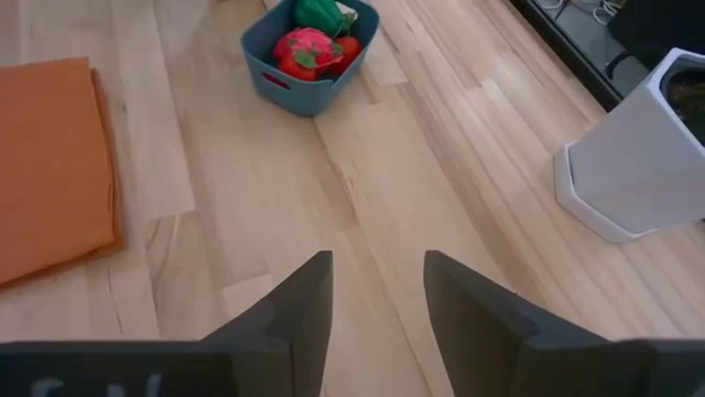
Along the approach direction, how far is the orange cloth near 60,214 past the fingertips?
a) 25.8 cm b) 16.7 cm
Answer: b
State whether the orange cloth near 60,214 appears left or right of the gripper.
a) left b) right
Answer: a
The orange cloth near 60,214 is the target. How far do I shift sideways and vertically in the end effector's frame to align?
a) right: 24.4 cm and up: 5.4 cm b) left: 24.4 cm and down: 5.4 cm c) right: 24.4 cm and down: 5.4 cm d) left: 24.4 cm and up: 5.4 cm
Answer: b
